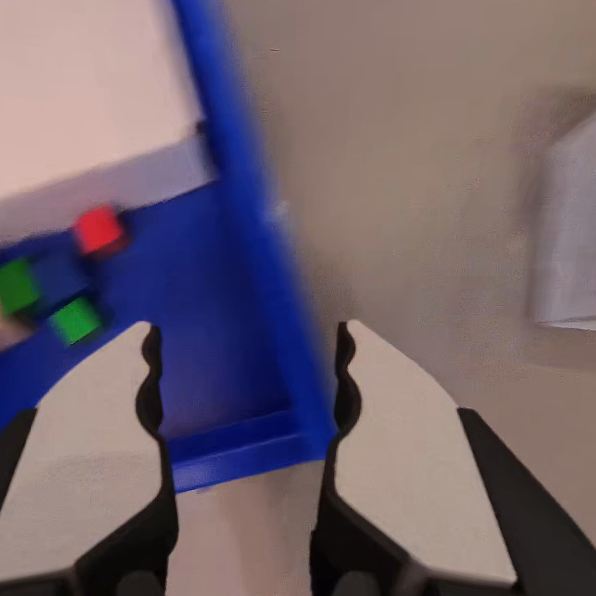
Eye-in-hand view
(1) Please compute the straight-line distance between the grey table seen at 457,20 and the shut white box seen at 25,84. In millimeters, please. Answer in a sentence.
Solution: The 3D distance between the grey table seen at 457,20 and the shut white box seen at 25,84 comes to 245 mm.
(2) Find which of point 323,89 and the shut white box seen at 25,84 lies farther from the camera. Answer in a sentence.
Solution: Of the pair point 323,89 and the shut white box seen at 25,84, the one farther out is point 323,89.
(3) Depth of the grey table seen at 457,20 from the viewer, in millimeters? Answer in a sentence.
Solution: The scene depth at the grey table seen at 457,20 is 287 mm.
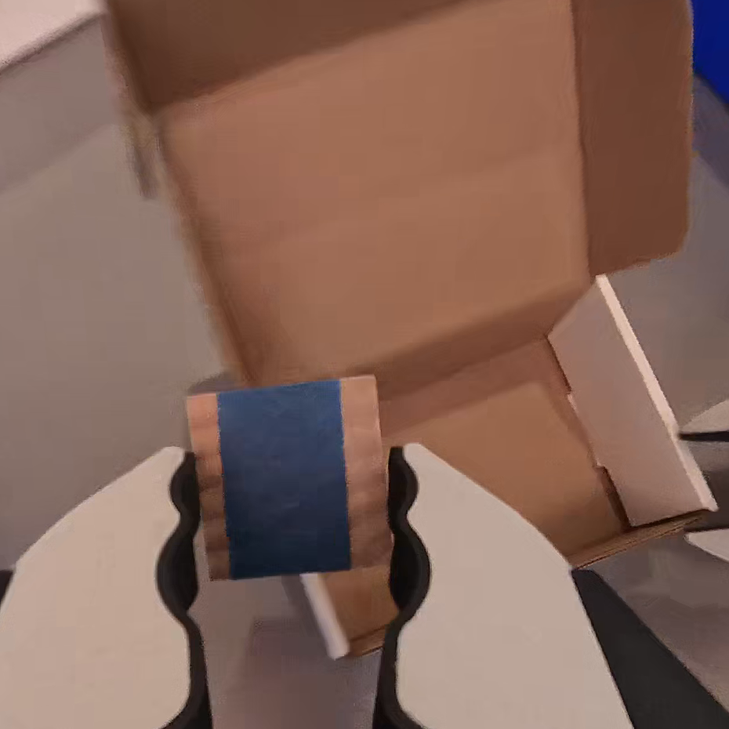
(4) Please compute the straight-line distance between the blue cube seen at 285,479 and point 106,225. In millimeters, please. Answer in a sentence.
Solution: The 3D distance between the blue cube seen at 285,479 and point 106,225 comes to 252 mm.
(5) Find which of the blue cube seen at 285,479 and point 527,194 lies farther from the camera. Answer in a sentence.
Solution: Of the pair the blue cube seen at 285,479 and point 527,194, the one farther out is point 527,194.
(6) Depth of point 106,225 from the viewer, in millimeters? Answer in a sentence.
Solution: The scene depth at point 106,225 is 331 mm.
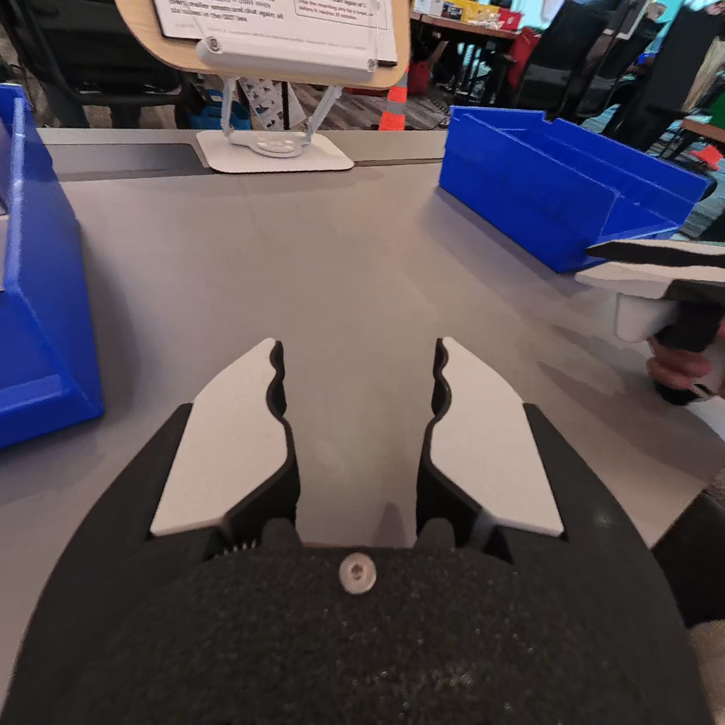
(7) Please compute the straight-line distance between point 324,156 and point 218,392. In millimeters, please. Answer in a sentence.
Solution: The 3D distance between point 324,156 and point 218,392 comes to 552 mm.
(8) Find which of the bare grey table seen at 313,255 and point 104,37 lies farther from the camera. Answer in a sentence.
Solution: Of the pair the bare grey table seen at 313,255 and point 104,37, the one farther out is point 104,37.
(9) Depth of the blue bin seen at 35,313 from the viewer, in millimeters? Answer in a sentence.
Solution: The scene depth at the blue bin seen at 35,313 is 129 mm.
